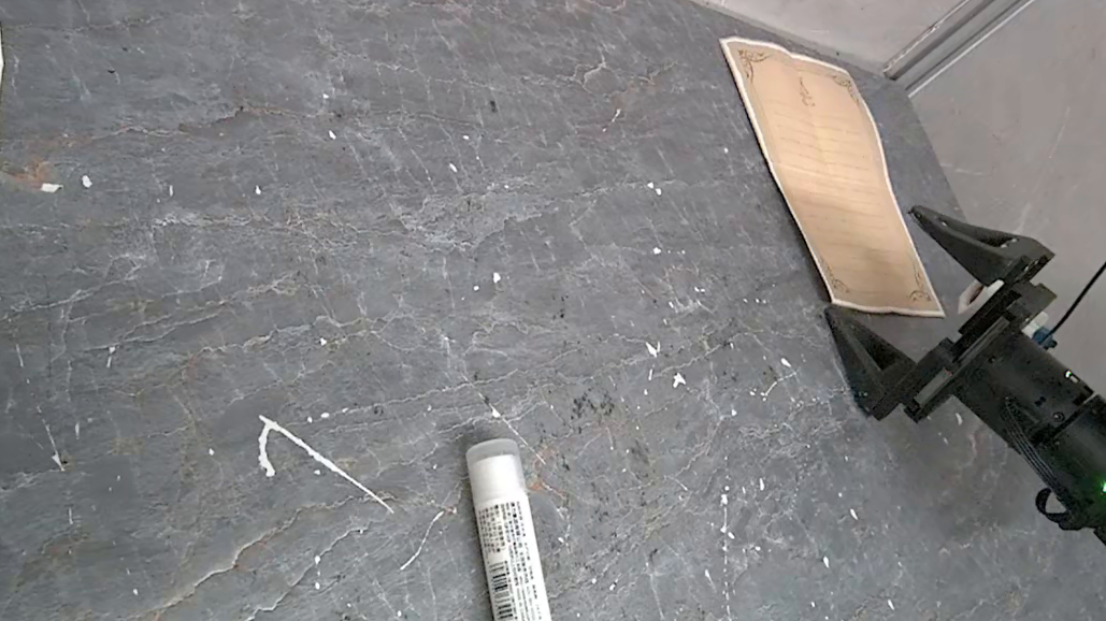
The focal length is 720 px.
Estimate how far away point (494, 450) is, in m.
0.336
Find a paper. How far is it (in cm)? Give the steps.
Position in the image: (810, 118)
Opposite edges: (783, 48), (886, 311)
Size in pixels = √((886 - 783)² + (311 - 48)²) = 282 px
Actual size ≈ 25.5 cm
Distance = focal length × actual size / size in pixels = 720 × 25.5 / 282 = 65.1 cm
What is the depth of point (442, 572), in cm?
32.4
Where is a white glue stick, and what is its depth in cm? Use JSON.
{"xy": [502, 513], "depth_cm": 32.4}
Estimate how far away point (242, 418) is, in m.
0.307
